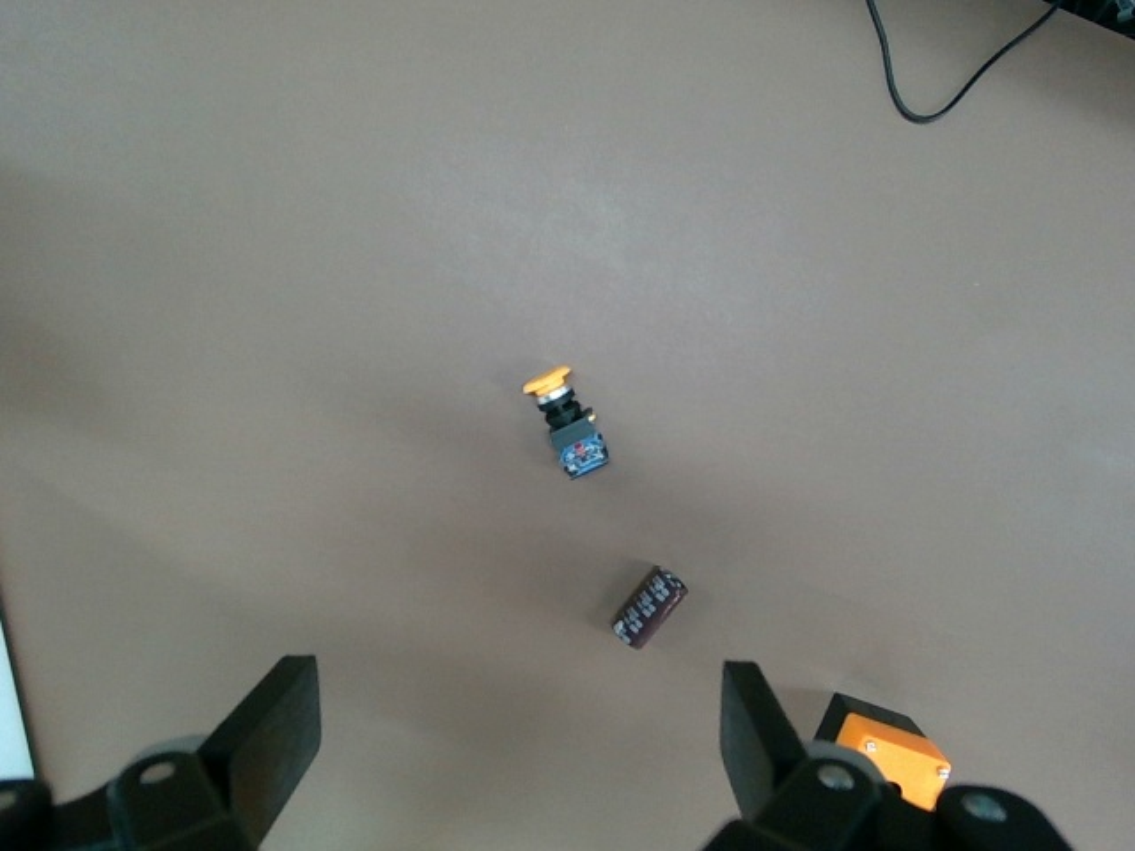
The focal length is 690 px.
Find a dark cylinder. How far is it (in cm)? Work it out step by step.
Pixel: (649, 605)
Endpoints: (621, 641), (674, 574)
Size in pixels = √((674 - 621)² + (641 - 574)²) = 85 px
True size ≈ 6.7 cm
Depth = focal length × true size / size in pixels = 690 × 6.7 / 85 = 54.4 cm
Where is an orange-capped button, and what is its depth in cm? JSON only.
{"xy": [568, 422], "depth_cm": 51.2}
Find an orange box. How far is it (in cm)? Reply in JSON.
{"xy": [882, 745], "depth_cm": 50.8}
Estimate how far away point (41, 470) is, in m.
0.545
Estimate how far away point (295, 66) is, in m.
0.502
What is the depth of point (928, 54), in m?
0.496
